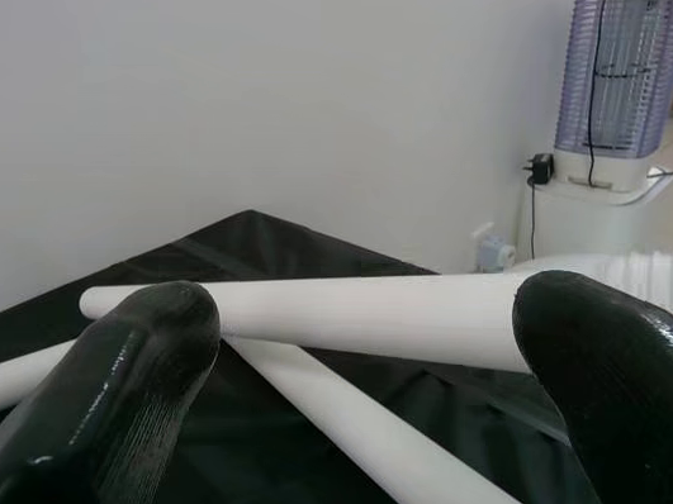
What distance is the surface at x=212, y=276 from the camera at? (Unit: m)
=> Around 0.449 meters.
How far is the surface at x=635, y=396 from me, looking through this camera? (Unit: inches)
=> Looks like 2.7 inches.
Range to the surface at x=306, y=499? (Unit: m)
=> Estimated at 0.237 meters.
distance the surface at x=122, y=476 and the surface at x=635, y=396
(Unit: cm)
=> About 6.7 centimeters, straight-line.
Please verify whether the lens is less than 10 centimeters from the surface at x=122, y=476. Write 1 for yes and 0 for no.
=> 1
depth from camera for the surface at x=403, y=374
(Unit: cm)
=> That's 31.2 centimeters.
